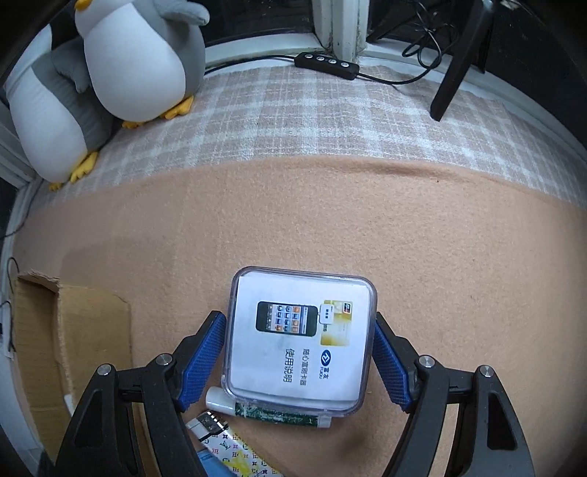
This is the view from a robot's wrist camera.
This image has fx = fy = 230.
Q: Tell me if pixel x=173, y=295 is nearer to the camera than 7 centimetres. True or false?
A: false
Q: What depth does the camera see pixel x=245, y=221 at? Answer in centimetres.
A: 14.1 centimetres
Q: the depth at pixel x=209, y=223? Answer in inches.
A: 5.6 inches
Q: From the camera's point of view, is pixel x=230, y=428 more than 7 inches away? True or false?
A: false
